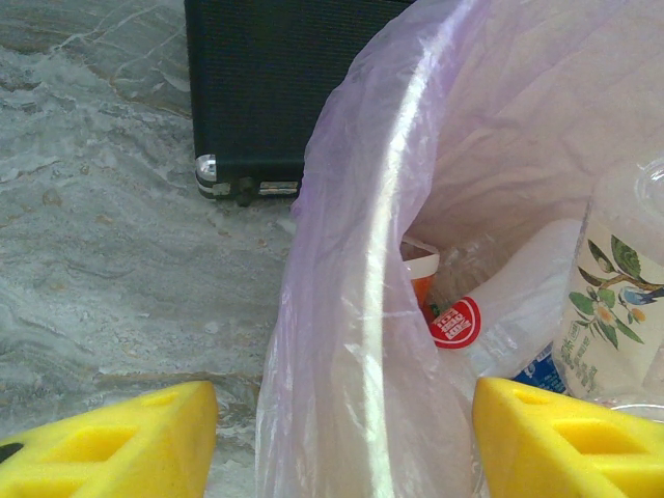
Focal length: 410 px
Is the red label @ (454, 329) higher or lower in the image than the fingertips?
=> Higher.
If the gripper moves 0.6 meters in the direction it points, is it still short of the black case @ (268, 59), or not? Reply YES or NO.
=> NO.
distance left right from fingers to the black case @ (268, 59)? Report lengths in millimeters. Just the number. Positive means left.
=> 65
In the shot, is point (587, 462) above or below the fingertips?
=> Below.
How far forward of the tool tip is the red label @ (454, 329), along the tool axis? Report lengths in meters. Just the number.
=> 0.117
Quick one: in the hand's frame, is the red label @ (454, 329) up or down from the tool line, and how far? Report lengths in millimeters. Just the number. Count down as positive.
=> 66
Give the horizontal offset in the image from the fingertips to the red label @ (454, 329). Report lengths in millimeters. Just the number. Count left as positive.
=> -63
